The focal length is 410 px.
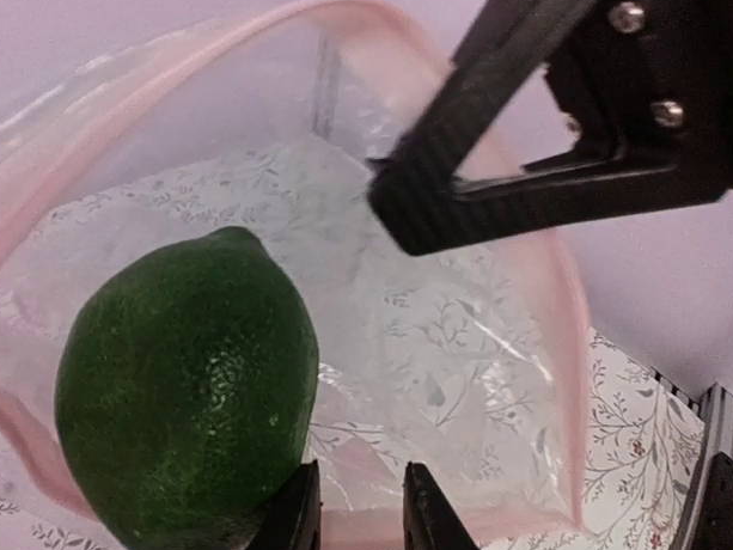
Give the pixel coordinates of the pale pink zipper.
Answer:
(150,69)

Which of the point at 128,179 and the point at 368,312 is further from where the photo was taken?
the point at 128,179

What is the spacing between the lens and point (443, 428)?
29.9 centimetres

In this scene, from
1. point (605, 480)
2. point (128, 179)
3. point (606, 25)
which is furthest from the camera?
point (128, 179)

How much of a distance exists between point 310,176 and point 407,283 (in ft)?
0.746

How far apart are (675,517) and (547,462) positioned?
149 mm

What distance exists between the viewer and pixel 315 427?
282 millimetres

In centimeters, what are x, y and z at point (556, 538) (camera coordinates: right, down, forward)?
(14.1, 19.4, 23.5)

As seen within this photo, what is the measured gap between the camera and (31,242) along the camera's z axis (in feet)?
1.171

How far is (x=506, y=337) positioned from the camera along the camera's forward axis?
37.9cm

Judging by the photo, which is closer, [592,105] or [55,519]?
[592,105]

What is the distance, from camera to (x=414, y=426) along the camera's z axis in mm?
296

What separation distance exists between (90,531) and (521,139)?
1.869ft

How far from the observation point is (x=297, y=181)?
52.8cm

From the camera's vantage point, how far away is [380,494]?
0.826 feet

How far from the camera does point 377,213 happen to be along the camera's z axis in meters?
0.076

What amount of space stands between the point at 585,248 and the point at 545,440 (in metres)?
0.256

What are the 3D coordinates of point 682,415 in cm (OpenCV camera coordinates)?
(34.3, 15.3, 33.4)
